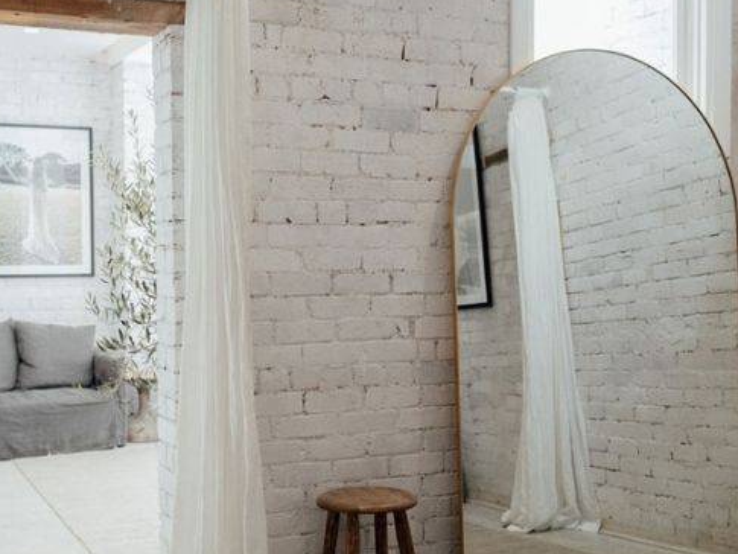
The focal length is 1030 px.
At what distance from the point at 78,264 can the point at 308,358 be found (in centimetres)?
605

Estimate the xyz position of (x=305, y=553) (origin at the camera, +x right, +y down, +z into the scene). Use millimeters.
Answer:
(-227, 981, 3642)

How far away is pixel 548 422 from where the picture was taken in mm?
3933

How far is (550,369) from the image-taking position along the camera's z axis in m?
3.94

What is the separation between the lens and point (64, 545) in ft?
15.7

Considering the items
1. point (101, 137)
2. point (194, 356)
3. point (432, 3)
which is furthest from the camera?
point (101, 137)

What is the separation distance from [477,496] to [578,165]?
134 centimetres

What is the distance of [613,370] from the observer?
4129 millimetres

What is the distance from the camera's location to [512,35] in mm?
3981

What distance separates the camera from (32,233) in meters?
9.11

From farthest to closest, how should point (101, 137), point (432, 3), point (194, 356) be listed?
point (101, 137) → point (432, 3) → point (194, 356)

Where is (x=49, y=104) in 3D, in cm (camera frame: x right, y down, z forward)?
(-286, -155, 917)

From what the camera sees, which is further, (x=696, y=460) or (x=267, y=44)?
(x=696, y=460)

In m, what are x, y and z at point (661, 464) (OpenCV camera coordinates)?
(1.17, 0.76, 4.20)

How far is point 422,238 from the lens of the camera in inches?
152

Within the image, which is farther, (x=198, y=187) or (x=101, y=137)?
(x=101, y=137)

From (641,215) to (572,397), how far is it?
0.82m

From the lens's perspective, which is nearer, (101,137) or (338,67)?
(338,67)

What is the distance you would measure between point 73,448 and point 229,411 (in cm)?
426

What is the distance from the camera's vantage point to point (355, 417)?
376cm

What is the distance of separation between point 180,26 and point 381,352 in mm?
1353

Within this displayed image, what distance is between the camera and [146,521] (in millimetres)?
5247

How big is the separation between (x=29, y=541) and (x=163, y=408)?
1719mm
